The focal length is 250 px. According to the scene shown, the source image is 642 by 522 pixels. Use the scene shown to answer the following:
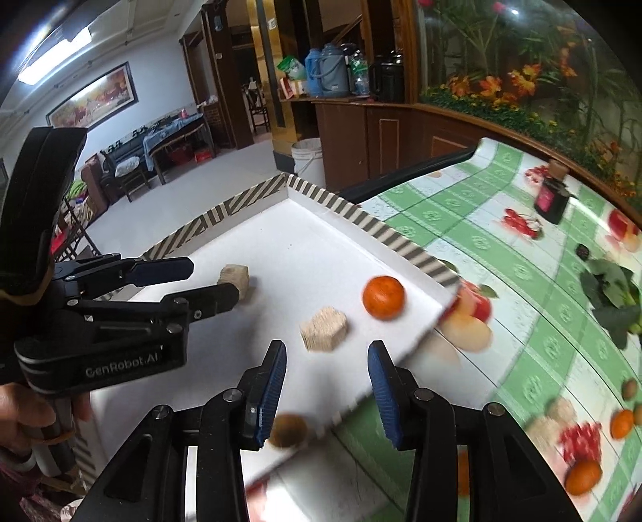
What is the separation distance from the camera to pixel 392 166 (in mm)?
1283

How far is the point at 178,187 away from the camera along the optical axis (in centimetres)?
248.8

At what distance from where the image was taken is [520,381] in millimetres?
134

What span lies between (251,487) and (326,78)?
1.596m

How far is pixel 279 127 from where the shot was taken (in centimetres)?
181.7

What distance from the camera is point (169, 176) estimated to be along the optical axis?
2895 millimetres

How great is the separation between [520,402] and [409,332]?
4.27 inches

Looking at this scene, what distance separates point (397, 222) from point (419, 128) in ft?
3.743

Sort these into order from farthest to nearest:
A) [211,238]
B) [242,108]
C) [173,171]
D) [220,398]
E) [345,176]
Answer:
1. [173,171]
2. [242,108]
3. [345,176]
4. [211,238]
5. [220,398]

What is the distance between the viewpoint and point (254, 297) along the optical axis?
8.04 inches

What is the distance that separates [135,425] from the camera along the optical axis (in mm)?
132

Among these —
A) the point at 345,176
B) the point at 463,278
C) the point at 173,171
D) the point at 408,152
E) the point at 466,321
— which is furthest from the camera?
the point at 173,171

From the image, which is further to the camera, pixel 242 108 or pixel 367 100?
pixel 242 108

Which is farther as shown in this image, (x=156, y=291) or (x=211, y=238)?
(x=211, y=238)

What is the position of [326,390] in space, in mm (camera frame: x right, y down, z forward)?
(2, 69, 153)

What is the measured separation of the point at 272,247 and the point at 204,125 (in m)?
3.757

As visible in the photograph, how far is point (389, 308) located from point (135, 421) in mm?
223

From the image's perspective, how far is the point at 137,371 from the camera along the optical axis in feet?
0.235

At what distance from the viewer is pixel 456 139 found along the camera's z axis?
3.002 feet

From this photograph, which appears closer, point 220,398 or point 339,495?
point 220,398

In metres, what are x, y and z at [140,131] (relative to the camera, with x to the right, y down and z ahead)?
(-3.267, -2.764, 2.856)

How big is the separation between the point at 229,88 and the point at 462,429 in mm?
3827

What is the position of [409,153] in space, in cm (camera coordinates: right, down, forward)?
(48.5, -74.3, 119.7)
